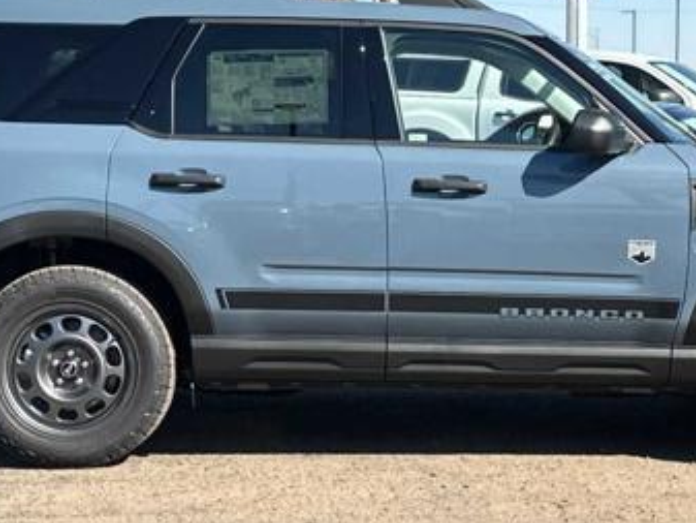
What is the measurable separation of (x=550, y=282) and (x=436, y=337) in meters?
0.53

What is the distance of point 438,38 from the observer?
5.60 m

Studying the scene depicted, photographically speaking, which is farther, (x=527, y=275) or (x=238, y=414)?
(x=238, y=414)

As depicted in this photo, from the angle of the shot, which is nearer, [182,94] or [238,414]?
[182,94]

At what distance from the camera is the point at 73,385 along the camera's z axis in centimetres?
562

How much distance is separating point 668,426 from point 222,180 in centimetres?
255

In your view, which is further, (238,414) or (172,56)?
(238,414)

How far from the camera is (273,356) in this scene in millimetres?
5572

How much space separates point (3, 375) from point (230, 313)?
97 cm

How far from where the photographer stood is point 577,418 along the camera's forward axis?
21.5 feet

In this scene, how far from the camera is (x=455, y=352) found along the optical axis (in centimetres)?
550

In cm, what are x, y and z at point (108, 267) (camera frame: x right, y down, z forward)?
(-102, 2, 571)

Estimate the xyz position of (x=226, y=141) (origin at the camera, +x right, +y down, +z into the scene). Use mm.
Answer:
(-503, -496, 5492)

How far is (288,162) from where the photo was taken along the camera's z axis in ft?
17.8

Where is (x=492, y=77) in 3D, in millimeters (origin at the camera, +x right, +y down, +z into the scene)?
(617, -786, 5594)

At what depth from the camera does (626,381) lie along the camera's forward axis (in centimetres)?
552

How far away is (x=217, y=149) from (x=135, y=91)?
0.44 m

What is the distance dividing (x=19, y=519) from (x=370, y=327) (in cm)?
155

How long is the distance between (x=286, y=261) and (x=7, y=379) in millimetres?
1257

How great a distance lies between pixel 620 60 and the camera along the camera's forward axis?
13122mm

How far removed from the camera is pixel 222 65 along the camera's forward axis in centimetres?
560
